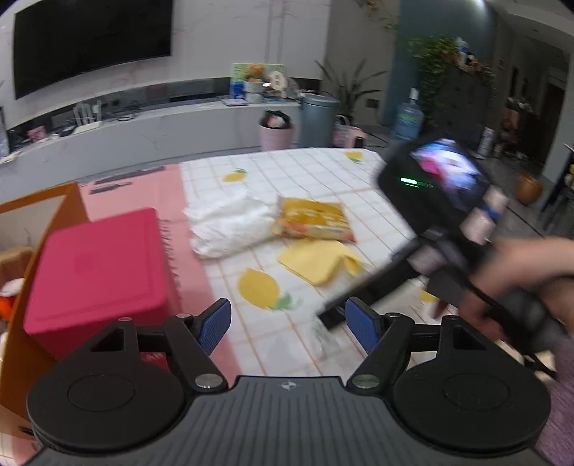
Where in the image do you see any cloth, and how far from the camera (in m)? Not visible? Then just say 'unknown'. (316,260), 0.345 meters
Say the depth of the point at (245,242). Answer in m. 0.344
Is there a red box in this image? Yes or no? yes
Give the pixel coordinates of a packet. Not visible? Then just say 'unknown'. (312,219)
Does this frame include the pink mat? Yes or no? yes
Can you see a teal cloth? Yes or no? no
